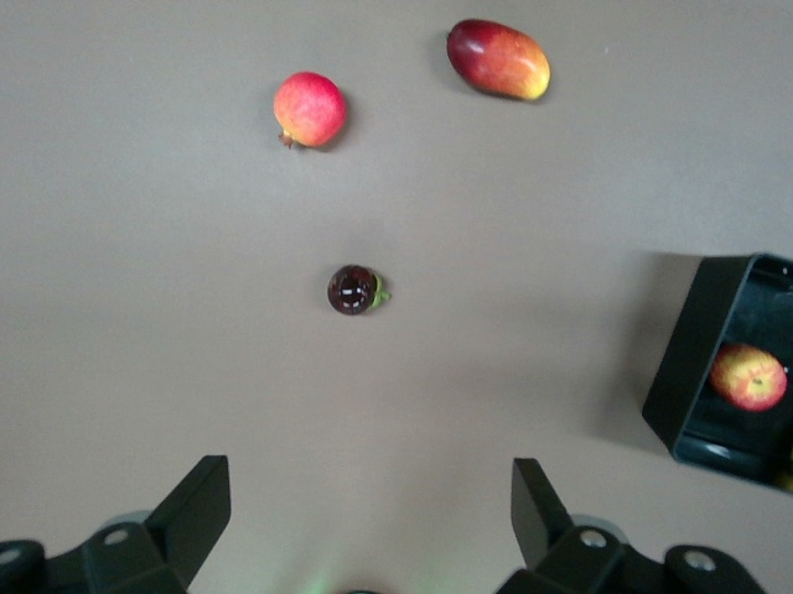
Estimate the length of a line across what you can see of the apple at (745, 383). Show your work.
Physical span ≈ 7.1 cm
Endpoints: (735, 405), (762, 350)
Span in pixels = √((762 - 735)² + (405 - 350)²) = 61 px
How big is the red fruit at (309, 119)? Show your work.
Physical span ≈ 7.8 cm
Endpoints: (309, 72), (309, 146)
Span in pixels = 146 - 72 = 74 px
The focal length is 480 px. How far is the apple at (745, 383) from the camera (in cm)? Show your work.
Depth = focal length · physical span / span in pixels = 480 · 7.1 / 61 = 55.9 cm
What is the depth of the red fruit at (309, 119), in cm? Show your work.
Depth = focal length · physical span / span in pixels = 480 · 7.8 / 74 = 50.6 cm
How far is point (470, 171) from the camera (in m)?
0.583
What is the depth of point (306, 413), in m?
0.648
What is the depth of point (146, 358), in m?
0.648
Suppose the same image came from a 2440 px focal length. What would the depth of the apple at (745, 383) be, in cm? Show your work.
Depth = focal length · physical span / span in pixels = 2440 · 7.1 / 61 = 284.0 cm
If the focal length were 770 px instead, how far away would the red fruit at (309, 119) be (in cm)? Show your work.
Depth = focal length · physical span / span in pixels = 770 · 7.8 / 74 = 81.2 cm
